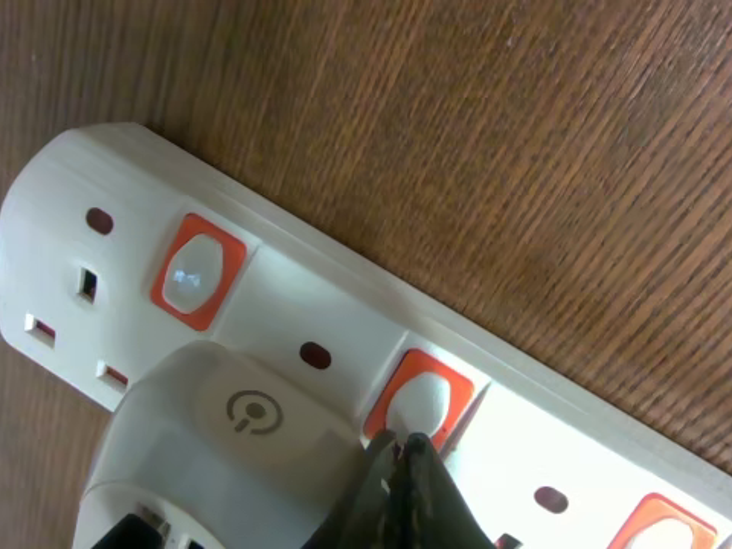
* **estimated depth of the pale adapter block at pixel (227, 435) (mm):** 83
* **estimated 3D distance, the pale adapter block at pixel (227, 435) to the spot at (671, 215) (mm):** 91
* **lens-to-spot at (363, 113) distance (mm):** 109
* **Euclidean the spot at (337, 308)–the spot at (363, 113) (mm):** 43
